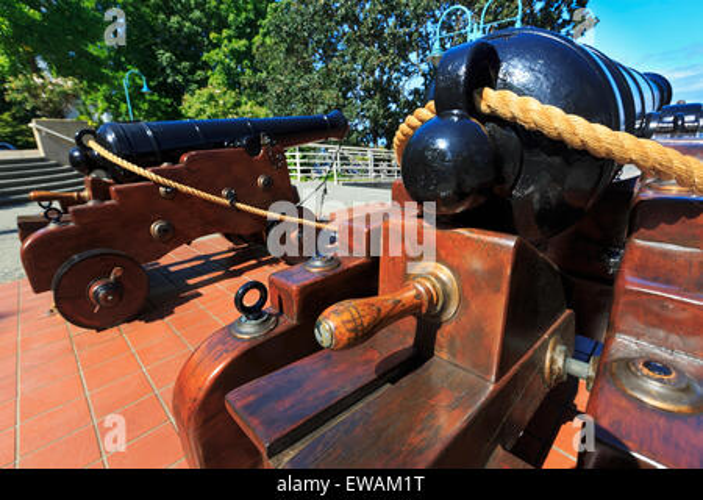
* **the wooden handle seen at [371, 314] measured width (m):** 0.06
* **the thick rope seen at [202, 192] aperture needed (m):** 0.03
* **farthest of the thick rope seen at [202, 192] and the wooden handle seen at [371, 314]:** thick rope
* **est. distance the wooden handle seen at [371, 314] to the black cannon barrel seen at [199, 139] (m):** 1.95
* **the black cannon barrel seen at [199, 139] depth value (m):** 2.28
